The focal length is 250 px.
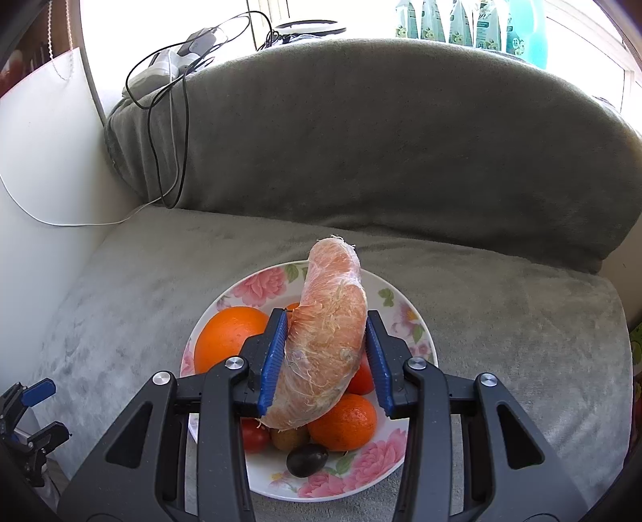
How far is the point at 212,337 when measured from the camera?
12.8 centimetres

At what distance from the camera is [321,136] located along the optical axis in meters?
0.22

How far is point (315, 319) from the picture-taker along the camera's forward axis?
0.336 ft

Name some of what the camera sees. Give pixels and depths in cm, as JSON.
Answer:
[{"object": "peeled pomelo segment", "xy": [327, 353], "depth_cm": 9.4}, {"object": "dark grape", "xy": [306, 459], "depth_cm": 9.9}, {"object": "mandarin", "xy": [343, 421], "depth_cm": 11.1}, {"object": "back cushion", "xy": [361, 140], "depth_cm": 20.9}, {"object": "floral plate", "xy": [263, 281], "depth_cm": 19.9}, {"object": "cherry tomato", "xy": [254, 437], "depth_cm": 11.2}]

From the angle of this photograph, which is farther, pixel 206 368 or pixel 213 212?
pixel 213 212

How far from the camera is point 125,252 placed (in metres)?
0.30

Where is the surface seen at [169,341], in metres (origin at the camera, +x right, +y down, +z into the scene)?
(-0.148, 0.085, 0.196)

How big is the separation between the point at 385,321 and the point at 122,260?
369 mm

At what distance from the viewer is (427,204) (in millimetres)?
234

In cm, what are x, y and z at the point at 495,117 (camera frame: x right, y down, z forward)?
(14.4, -11.3, 14.4)

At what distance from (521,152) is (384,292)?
179 millimetres

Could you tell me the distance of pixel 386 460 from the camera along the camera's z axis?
0.325 feet

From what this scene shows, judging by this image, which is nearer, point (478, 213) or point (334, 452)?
point (334, 452)

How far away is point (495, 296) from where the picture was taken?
18.4cm

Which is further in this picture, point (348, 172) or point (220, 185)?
point (220, 185)

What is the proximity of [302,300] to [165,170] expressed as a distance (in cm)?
34.4

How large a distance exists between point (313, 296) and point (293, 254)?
136 millimetres

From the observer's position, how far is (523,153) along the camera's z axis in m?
0.15
